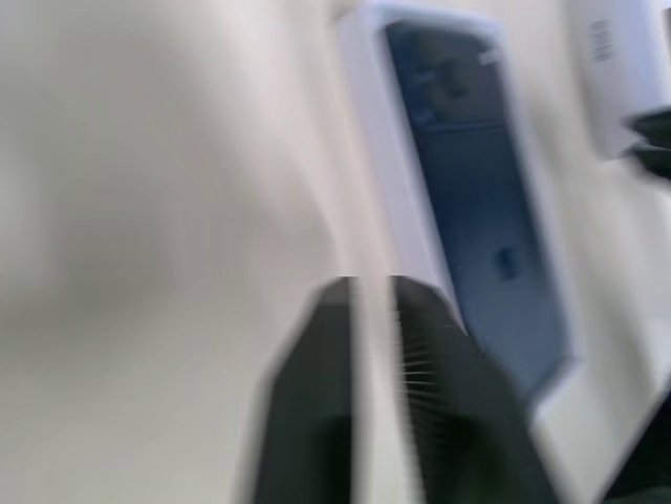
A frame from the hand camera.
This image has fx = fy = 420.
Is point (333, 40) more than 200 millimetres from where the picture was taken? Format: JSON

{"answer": false}

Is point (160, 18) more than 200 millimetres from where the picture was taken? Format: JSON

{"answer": false}

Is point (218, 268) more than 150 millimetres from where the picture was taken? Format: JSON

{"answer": false}

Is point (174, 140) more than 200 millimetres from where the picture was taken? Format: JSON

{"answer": false}

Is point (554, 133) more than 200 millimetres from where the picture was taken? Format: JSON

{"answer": true}

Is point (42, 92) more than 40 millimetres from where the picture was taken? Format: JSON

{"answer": true}

